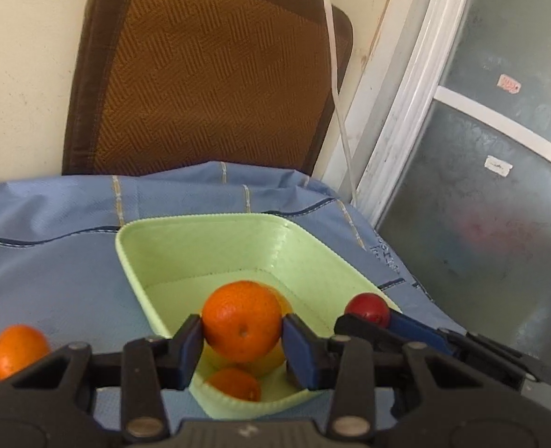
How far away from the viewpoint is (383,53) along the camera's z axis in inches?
19.87

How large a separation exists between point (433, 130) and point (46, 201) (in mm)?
514

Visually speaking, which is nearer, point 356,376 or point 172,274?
point 356,376

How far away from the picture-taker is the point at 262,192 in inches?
17.25

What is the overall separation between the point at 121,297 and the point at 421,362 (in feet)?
0.718

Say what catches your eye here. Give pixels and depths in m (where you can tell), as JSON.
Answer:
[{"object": "blue tablecloth", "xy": [29, 275], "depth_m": 0.216}, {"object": "glass door", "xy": [520, 154]}, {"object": "light green tray", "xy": [192, 238], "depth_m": 0.276}, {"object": "brown woven cushion", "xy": [202, 69], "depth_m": 0.357}]

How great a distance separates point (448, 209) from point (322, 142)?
0.737 ft

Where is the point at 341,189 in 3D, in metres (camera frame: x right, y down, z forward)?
(0.115, -0.059, 0.595)

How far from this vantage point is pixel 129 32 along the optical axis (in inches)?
11.03

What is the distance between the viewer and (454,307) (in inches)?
18.88

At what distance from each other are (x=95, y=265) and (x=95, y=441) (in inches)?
9.44

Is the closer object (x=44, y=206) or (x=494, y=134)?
(x=44, y=206)

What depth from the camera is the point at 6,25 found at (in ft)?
0.699

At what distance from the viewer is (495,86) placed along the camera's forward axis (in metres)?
0.393

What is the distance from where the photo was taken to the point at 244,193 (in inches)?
16.48

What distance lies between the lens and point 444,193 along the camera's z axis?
47.7cm

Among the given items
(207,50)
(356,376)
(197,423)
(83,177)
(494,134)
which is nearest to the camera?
(197,423)

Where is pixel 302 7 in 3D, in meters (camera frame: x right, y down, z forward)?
(0.038, -0.270, 0.376)
